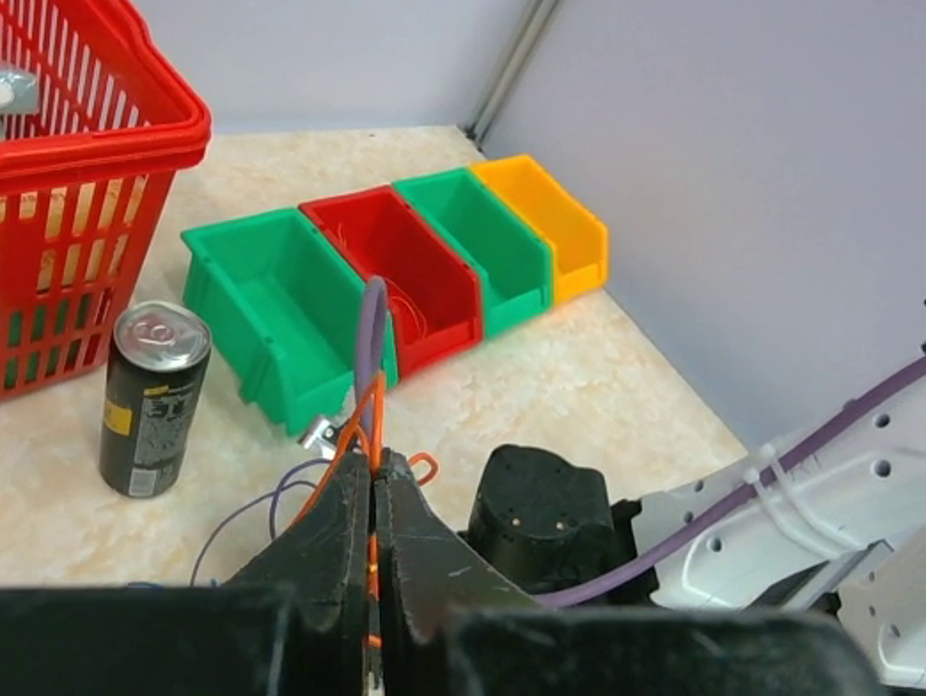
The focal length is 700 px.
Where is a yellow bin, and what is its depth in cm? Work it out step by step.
Location: (517, 180)
Endpoints: (512, 156), (595, 288)
Size in pixels = √((595 - 512)² + (288 - 156)²) = 156 px
Physical size ≈ 18.8 cm
Distance = focal length · physical size / size in pixels = 700 · 18.8 / 156 = 84.4 cm
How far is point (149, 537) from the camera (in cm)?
47.8
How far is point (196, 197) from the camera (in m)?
0.709
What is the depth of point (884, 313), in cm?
70.2
